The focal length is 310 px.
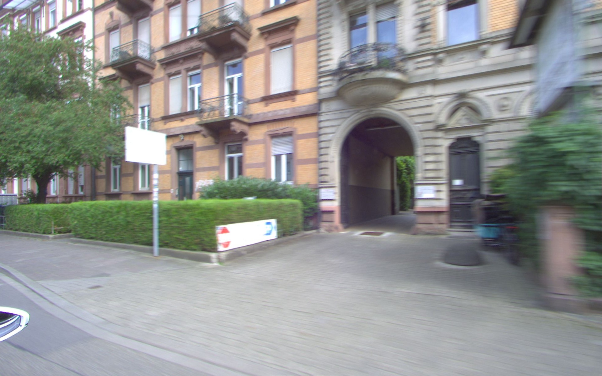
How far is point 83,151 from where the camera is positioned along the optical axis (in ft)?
39.2

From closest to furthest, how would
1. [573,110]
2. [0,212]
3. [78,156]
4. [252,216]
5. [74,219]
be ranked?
1. [573,110]
2. [252,216]
3. [74,219]
4. [78,156]
5. [0,212]

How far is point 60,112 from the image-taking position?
12.1 meters

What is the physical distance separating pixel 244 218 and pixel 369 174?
1102cm

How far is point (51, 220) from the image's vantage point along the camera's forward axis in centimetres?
1113

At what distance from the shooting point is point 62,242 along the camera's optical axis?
10.2 meters

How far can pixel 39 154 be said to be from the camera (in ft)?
37.6

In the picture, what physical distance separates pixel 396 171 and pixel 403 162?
5683 millimetres

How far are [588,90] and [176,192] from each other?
15.5 m

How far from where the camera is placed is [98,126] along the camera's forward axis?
12.9 metres

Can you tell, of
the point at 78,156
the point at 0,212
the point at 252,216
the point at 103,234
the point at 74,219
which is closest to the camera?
the point at 252,216

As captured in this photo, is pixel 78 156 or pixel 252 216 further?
pixel 78 156

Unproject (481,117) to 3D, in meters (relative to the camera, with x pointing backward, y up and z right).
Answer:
(-9.57, 2.26, 5.61)

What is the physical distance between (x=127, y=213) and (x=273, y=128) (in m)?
6.56

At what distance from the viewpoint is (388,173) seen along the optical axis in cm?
2188

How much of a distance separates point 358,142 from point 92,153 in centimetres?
1184

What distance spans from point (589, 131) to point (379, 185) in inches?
629

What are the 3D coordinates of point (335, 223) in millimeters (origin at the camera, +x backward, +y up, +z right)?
(-11450, -1067, 1274)

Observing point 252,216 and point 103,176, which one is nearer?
point 252,216

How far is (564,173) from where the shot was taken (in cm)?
359

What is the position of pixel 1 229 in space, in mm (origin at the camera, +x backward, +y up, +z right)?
(-13477, -1493, -13145)

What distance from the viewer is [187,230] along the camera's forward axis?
7.16m

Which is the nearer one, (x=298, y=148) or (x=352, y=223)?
(x=298, y=148)
